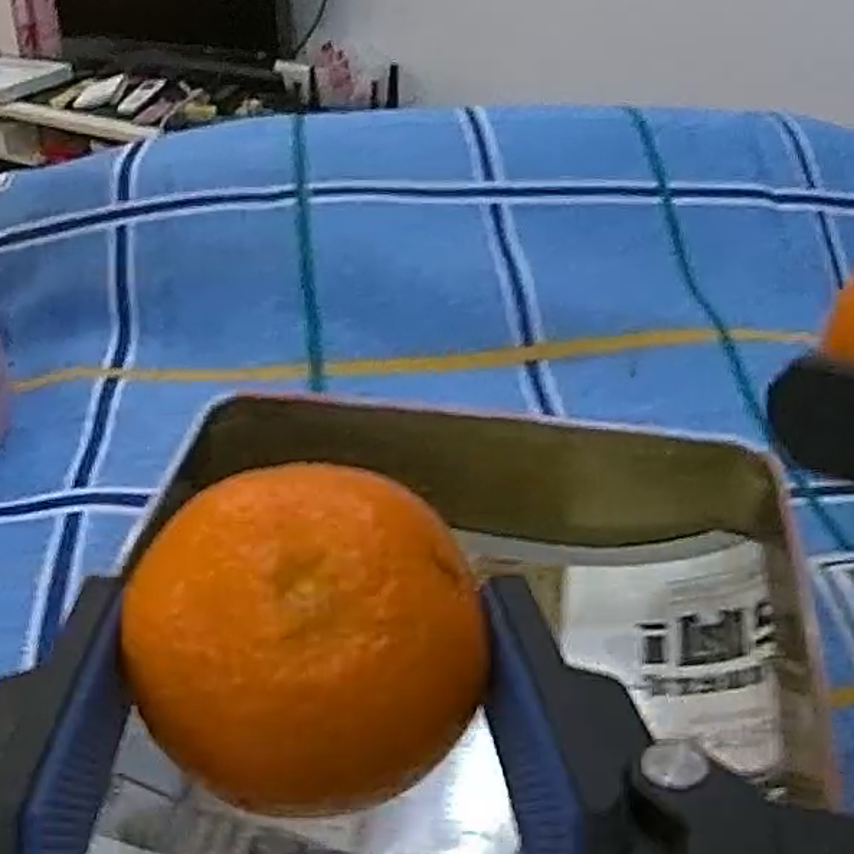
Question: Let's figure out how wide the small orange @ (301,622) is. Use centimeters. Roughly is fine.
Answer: around 4 cm

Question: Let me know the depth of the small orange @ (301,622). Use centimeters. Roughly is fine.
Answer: around 9 cm

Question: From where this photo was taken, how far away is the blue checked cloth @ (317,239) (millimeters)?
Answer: around 344 mm

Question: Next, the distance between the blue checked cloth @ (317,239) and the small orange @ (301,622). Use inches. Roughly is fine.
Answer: around 10 in

